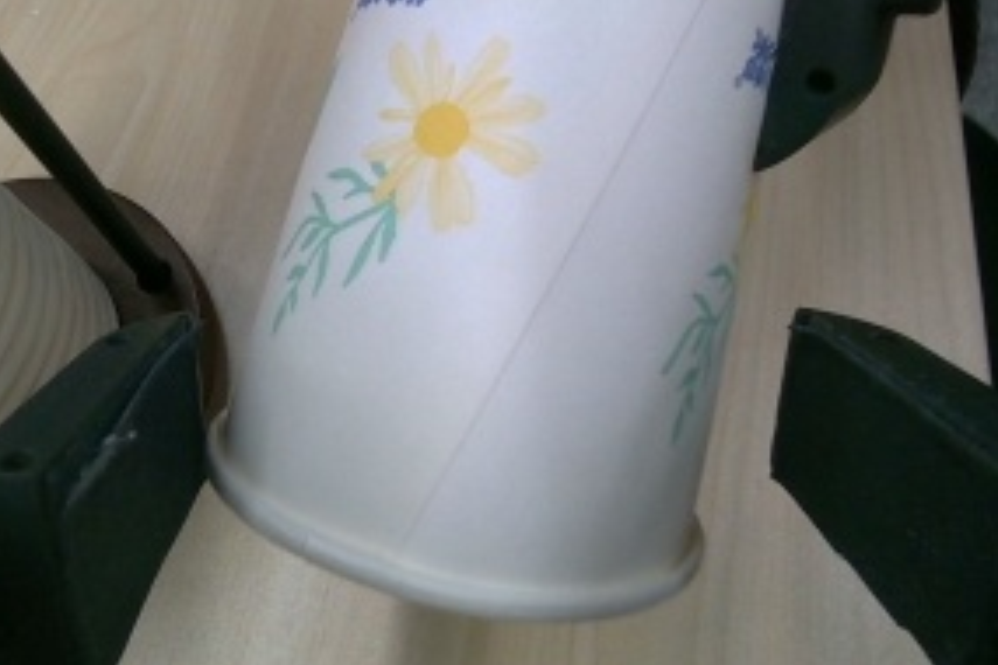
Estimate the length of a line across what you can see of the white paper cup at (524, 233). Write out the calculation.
Real span ≈ 5.0 cm
Endpoints: (294, 199), (734, 264)
Span in the image = √((734 − 294)² + (264 − 199)²) = 445 px
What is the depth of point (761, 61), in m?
0.08
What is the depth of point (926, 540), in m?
0.06
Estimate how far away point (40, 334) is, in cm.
14.7
